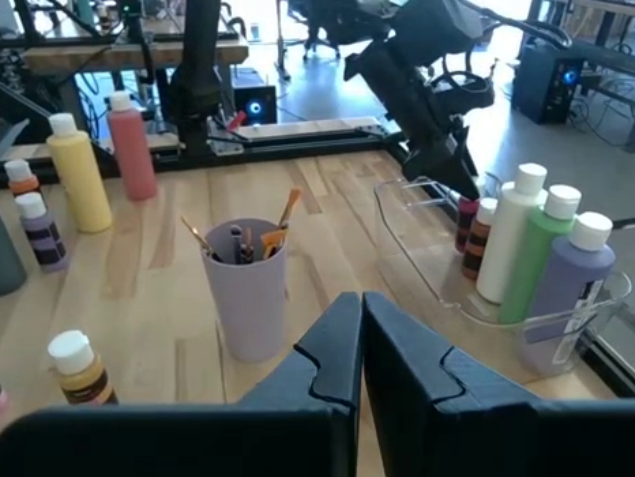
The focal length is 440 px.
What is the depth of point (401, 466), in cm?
7.4
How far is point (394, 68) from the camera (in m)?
0.478
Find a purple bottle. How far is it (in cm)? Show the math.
Location: (37, 221)
Edges: (25, 194), (58, 271)
Size in pixels = sqrt((58 - 25)^2 + (271 - 194)^2) = 84 px
Real size: about 10.2 cm
Depth = focal length * real size / size in pixels = 440 * 10.2 / 84 = 53.4 cm
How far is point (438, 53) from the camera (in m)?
0.445
